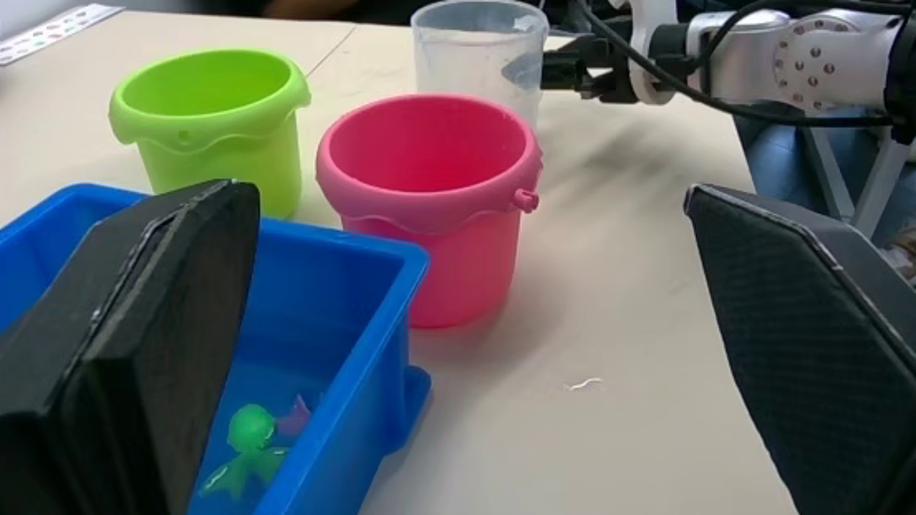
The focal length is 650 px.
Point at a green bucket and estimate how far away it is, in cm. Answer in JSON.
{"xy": [227, 129], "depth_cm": 37.8}
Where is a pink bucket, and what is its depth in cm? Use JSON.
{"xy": [429, 171], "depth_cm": 39.8}
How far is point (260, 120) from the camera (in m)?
0.39
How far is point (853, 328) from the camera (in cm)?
6.5
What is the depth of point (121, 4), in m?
0.97
